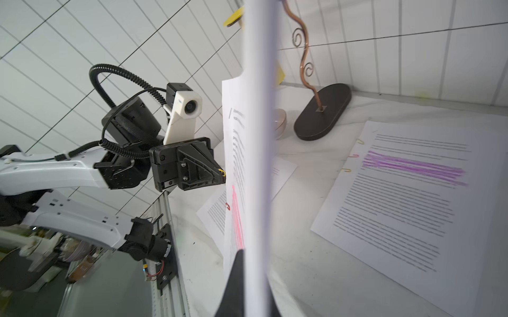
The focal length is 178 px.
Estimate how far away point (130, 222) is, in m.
0.481
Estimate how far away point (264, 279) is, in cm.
7.1
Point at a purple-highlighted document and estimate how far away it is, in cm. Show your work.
Pixel: (407, 208)
Edge pixels: (390, 278), (422, 125)
Apparent size = √((422 - 390)² + (278 - 125)²) = 156 px
Actual size ≈ 30.3 cm
Distance from the camera = focal length · actual size / apparent size = 178 · 30.3 / 156 = 34.6 cm
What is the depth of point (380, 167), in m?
0.379
